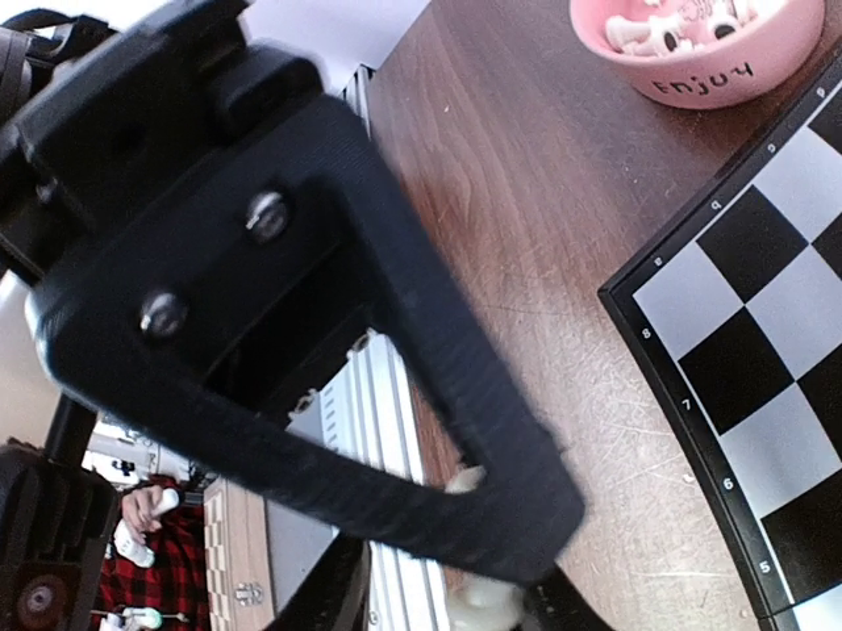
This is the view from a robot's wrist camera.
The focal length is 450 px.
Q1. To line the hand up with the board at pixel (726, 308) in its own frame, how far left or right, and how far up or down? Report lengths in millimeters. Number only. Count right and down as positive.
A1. [101, -36]

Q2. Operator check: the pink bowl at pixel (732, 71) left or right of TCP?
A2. right

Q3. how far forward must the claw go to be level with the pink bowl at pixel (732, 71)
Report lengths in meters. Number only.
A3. 0.093

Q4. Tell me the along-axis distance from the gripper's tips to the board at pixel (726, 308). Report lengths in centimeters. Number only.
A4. 5.7

